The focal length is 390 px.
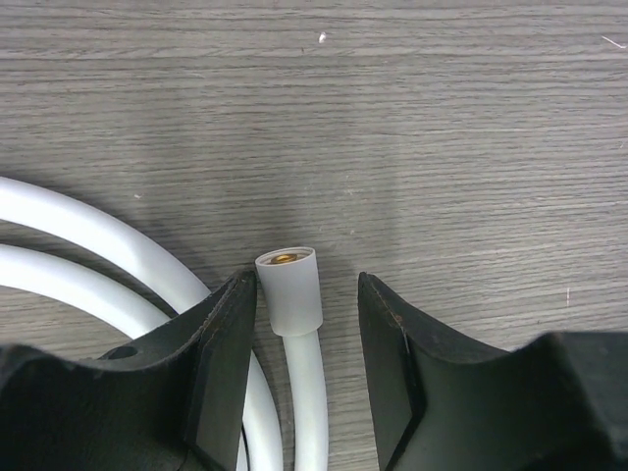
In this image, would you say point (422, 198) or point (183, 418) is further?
point (422, 198)

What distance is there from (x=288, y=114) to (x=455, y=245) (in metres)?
0.090

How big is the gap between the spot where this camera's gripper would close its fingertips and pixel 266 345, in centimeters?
3.2

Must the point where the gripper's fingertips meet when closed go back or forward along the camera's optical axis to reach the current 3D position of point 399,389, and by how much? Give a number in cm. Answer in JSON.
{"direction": "back", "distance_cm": 7.0}

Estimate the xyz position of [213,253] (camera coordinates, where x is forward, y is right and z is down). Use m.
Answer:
(0.149, -0.039, 0.006)

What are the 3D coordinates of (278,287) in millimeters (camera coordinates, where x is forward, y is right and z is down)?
(138, -13, 18)

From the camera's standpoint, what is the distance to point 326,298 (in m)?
0.159

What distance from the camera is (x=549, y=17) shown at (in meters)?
0.162

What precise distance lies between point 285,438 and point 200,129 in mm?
131

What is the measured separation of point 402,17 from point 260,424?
0.555 feet

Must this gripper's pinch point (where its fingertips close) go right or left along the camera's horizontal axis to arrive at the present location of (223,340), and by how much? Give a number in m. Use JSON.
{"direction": "left", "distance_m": 0.019}

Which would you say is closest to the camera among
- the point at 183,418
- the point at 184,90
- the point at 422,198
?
the point at 183,418

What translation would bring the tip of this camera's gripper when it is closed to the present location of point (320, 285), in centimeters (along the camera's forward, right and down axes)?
(0.9, 0.6, 0.1)

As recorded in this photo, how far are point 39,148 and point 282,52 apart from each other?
0.093 m

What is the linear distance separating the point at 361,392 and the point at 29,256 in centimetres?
13.8

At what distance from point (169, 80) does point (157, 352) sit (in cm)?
10.3

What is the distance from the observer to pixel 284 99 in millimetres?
147

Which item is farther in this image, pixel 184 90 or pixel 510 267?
pixel 510 267

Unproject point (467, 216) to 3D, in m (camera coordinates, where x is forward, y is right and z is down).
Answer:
(0.167, 0.066, -0.009)

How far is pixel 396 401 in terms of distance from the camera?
8.3 cm

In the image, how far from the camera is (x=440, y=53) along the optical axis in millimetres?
155

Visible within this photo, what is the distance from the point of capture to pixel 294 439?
0.165 meters

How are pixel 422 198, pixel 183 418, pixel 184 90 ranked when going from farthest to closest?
1. pixel 422 198
2. pixel 184 90
3. pixel 183 418

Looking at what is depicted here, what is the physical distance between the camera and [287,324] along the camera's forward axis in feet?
0.462

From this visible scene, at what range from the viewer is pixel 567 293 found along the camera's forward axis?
18.1 centimetres

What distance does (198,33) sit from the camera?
139 millimetres

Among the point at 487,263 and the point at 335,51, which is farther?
the point at 487,263
